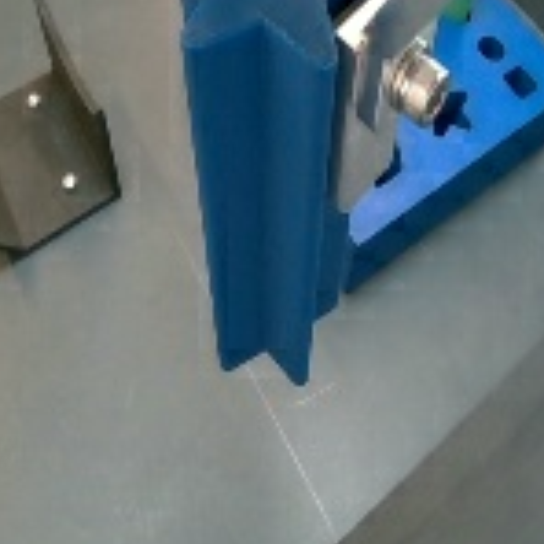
Which object lies further away from the lens, point <38, 97> or point <163, 406>?
Answer:
point <38, 97>
Point <1, 542> is how far from the camera? In centimeters, please.
Answer:
34.8
From where this photo was taken, how far away is point <453, 380>? In centimeters, please.
Answer:
40.3
